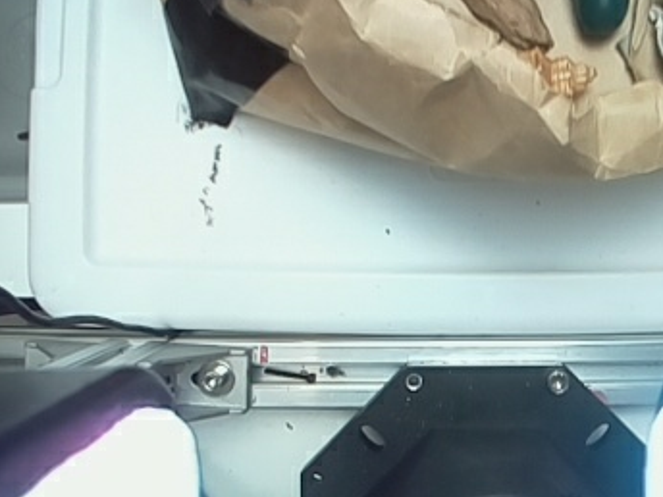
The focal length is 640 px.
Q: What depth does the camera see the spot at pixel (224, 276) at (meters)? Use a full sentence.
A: The spot at pixel (224, 276) appears at a camera distance of 0.282 meters.
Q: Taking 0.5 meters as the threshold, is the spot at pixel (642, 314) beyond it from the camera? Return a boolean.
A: false
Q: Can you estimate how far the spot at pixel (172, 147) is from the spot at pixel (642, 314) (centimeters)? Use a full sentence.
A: The distance of the spot at pixel (642, 314) from the spot at pixel (172, 147) is about 21.5 centimeters.
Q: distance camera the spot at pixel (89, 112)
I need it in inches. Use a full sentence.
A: The estimated depth of the spot at pixel (89, 112) from the camera is 11.4 inches.
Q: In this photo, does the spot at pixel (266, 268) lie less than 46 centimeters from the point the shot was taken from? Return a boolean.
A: true
